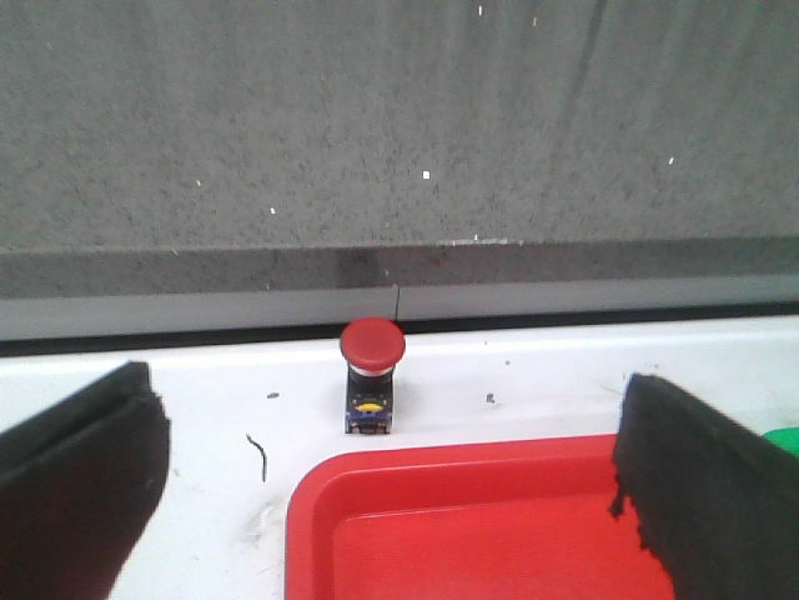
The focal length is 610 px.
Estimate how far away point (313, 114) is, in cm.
50.4
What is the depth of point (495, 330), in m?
0.469
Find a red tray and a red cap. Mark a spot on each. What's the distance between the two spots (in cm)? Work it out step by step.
Red tray: pixel (506, 519), depth ≈ 35.7 cm
Red cap: pixel (372, 340), depth ≈ 35.3 cm
Offset across the image ≈ 12.9 cm
Depth offset = 35.7 − 35.3 = 0.4 cm
Distance = √(offset across the image² + depth offset²) = √(12.9² + 0.4²) = 12.9 cm
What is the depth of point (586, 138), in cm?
50.7
